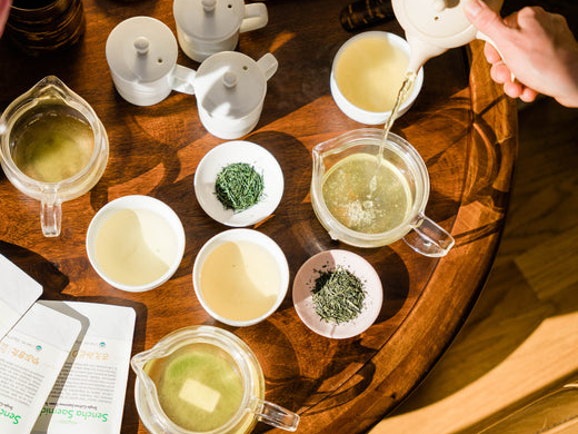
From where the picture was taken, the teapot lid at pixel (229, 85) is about 83 centimetres away.
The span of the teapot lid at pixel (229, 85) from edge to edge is 6 centimetres.
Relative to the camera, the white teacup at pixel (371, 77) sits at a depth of 88 centimetres.
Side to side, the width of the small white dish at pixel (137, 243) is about 9 centimetres.
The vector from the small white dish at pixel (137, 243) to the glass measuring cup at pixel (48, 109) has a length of 15 centimetres.
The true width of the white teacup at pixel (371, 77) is 9 centimetres.
